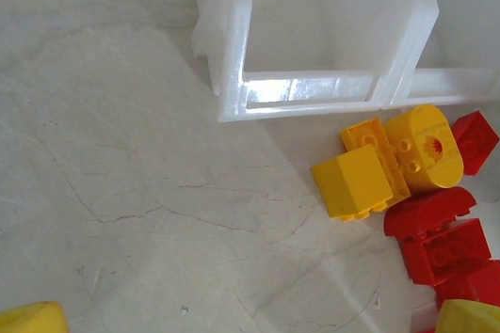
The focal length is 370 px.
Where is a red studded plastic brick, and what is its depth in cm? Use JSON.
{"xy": [475, 137], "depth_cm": 29.7}
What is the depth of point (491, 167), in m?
0.33
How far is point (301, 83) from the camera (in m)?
0.21
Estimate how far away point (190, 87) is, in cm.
23.7
